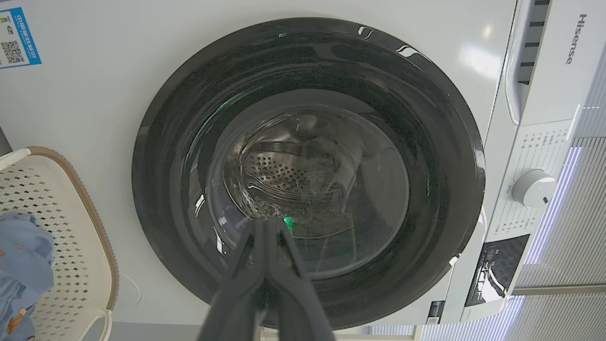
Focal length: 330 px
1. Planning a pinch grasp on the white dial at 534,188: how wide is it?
About 5.1 cm.
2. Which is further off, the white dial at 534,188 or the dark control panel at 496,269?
It would be the dark control panel.
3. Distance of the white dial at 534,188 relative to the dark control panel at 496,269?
Straight line: 16.6 cm.
